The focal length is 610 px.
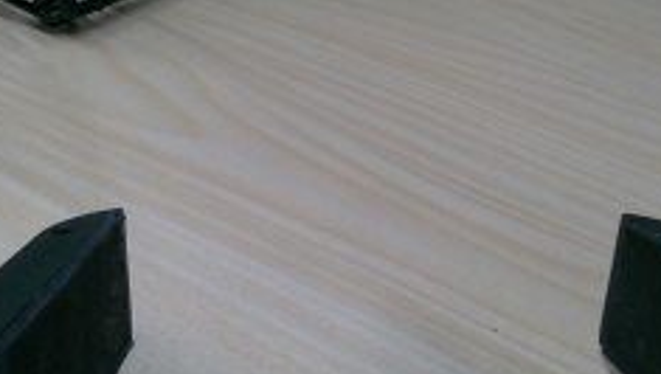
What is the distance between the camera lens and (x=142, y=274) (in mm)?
146

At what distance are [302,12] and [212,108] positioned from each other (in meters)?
0.080

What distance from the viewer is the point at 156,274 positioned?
0.481ft

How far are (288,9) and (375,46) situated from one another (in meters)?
0.042

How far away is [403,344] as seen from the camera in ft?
0.476

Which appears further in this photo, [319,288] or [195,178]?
[195,178]

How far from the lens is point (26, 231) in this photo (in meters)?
0.148

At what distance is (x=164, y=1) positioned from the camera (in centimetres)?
24.5

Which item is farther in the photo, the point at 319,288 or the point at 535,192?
the point at 535,192

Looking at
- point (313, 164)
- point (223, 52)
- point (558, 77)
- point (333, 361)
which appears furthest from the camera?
point (558, 77)

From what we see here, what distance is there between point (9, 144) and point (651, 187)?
204 mm

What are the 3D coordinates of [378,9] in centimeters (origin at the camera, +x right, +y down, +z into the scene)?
(2.1, -7.8, 27.2)

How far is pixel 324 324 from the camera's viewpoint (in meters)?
0.145

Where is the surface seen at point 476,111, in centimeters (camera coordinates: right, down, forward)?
(5.3, -2.8, 22.5)

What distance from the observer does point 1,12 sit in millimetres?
218

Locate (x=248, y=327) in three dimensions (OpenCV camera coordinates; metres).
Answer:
(-0.019, 0.033, 0.141)

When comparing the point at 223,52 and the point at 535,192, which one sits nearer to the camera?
the point at 535,192

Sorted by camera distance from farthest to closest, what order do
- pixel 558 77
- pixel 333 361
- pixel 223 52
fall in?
1. pixel 558 77
2. pixel 223 52
3. pixel 333 361

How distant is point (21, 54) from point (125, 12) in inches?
1.79

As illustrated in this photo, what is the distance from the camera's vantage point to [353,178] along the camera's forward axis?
7.32 inches

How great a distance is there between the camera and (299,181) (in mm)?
180

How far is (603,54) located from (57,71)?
0.227 meters

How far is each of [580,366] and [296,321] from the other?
0.070 metres
